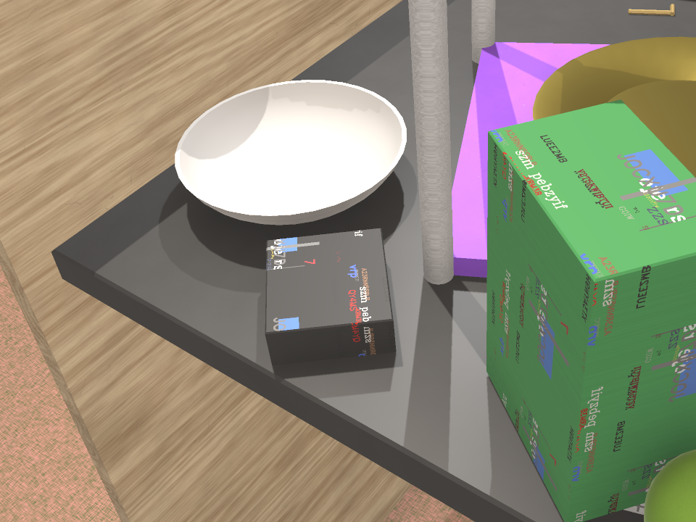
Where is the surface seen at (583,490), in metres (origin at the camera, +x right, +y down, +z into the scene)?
(0.105, 0.102, 0.409)

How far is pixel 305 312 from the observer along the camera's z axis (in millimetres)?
510

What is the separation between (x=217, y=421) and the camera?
926 millimetres

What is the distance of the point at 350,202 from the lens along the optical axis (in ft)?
1.884

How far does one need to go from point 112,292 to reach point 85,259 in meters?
0.034

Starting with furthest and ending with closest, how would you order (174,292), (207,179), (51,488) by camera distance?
(51,488)
(207,179)
(174,292)

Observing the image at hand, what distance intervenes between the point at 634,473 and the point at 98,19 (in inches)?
17.91

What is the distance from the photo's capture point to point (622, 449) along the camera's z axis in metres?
0.396

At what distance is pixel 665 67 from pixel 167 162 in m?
0.385

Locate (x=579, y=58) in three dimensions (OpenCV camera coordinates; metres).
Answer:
(0.170, -0.148, 0.676)

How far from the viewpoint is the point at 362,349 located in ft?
1.685

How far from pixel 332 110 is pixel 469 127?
101 mm

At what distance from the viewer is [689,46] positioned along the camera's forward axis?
0.676 meters

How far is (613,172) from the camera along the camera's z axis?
0.365 m

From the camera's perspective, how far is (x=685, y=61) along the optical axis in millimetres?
666

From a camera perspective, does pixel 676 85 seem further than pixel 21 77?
Yes

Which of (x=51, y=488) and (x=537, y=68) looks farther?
(x=51, y=488)
